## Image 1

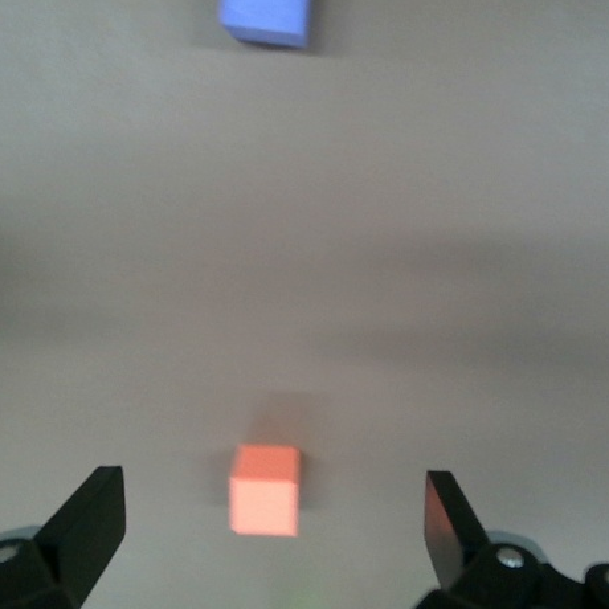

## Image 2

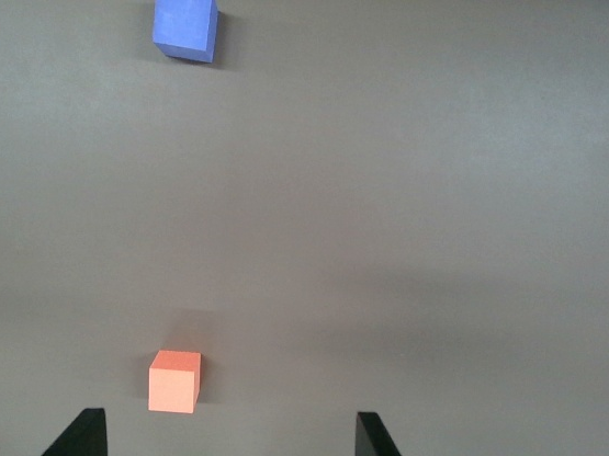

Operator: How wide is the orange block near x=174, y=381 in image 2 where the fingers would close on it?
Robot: 2.7 inches
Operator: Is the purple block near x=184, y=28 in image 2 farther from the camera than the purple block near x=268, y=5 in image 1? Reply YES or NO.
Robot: YES
